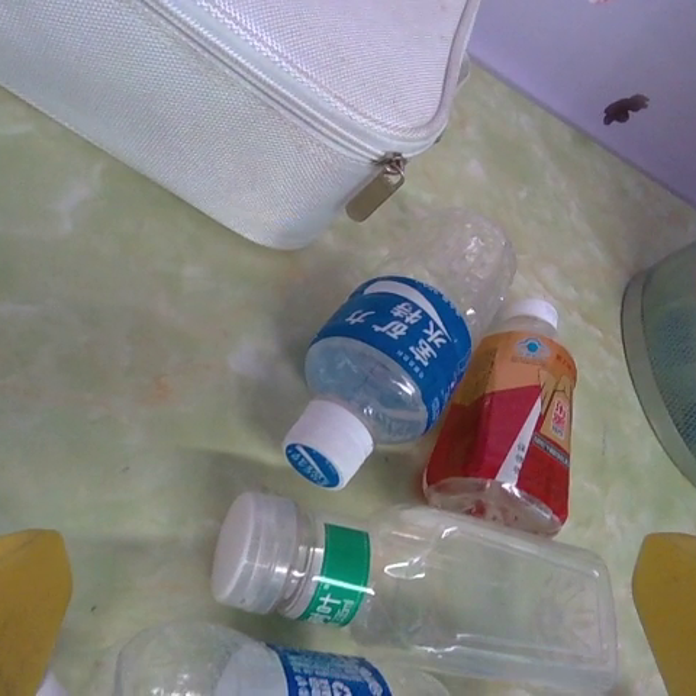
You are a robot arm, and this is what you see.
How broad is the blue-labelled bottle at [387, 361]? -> 0.059m.
